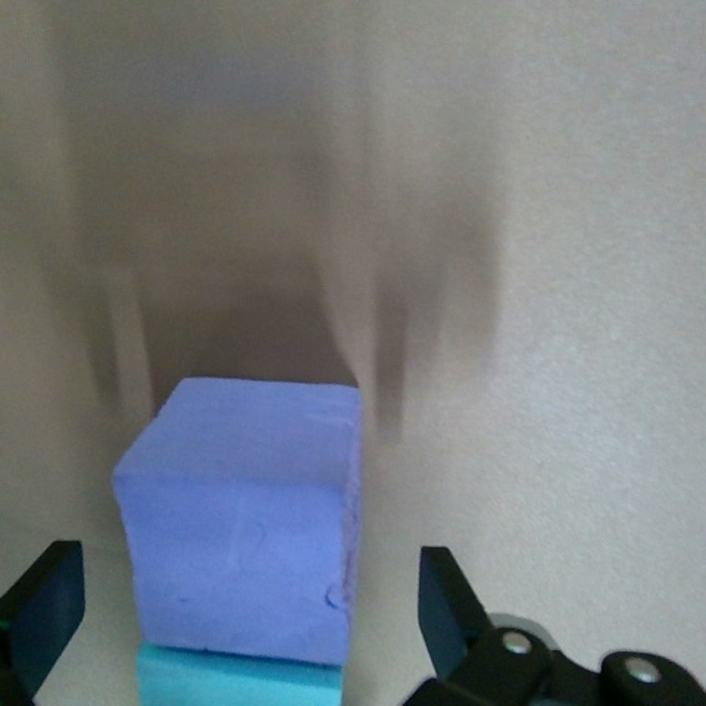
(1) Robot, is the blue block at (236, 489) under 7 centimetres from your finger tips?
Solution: yes
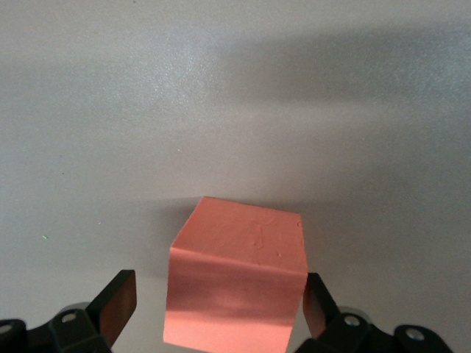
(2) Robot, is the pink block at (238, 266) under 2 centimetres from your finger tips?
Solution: no
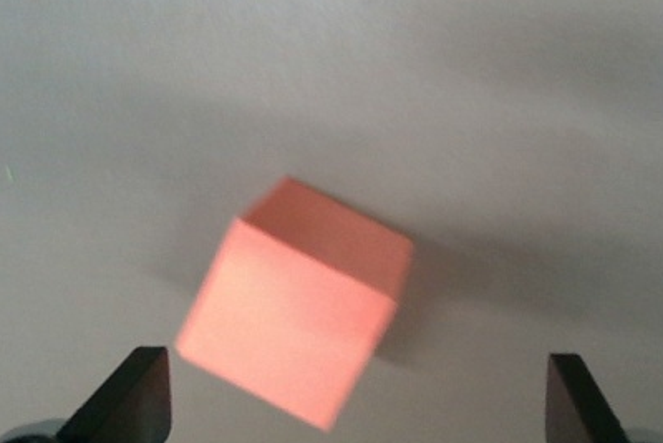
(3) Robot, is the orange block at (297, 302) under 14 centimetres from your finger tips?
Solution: yes
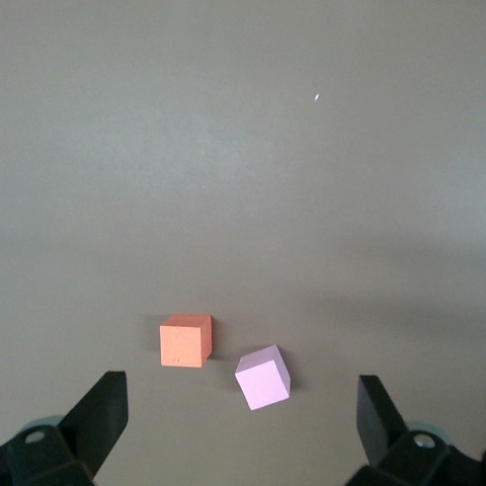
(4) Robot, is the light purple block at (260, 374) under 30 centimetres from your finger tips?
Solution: no
